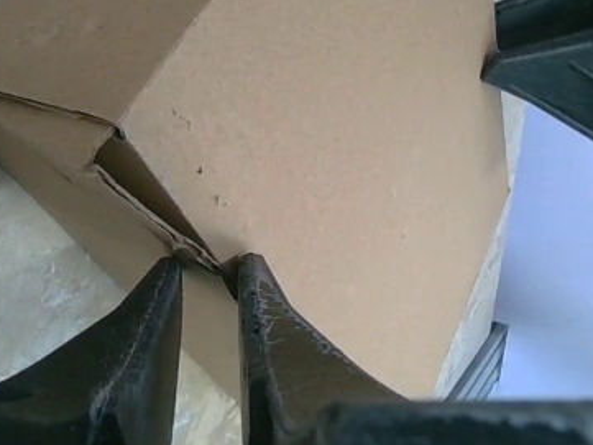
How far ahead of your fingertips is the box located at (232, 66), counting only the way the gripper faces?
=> 0.021 metres from the fingertips.
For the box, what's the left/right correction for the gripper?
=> 0.005 metres to the right to line up with the box.
